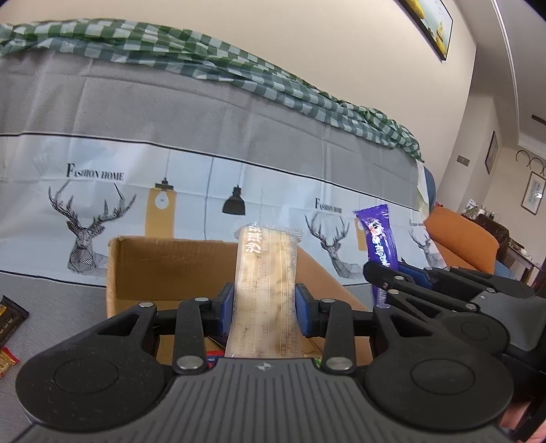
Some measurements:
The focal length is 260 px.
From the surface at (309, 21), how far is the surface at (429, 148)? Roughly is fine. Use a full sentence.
Between the surface at (309, 21) and the surface at (429, 148), the distance is 120 centimeters.

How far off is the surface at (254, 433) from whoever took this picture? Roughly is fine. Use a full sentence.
The distance from the camera to the surface at (254, 433) comes out to 4 centimeters.

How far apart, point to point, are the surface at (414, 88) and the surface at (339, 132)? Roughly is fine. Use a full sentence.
The distance of the surface at (414, 88) from the surface at (339, 132) is about 80 centimeters.

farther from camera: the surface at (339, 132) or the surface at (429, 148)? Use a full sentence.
From the camera's viewpoint, the farther of the surface at (339, 132) and the surface at (429, 148) is the surface at (429, 148).

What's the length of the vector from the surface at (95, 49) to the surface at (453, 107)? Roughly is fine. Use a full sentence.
distance from the surface at (95, 49) to the surface at (453, 107) is roughly 214 centimeters

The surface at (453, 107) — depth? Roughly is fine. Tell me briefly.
The scene depth at the surface at (453, 107) is 139 centimeters.

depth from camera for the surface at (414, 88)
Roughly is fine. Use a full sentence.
The surface at (414, 88) appears at a camera distance of 106 centimeters.

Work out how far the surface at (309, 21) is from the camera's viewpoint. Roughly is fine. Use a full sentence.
In camera coordinates, the surface at (309, 21) has a depth of 67 centimeters.

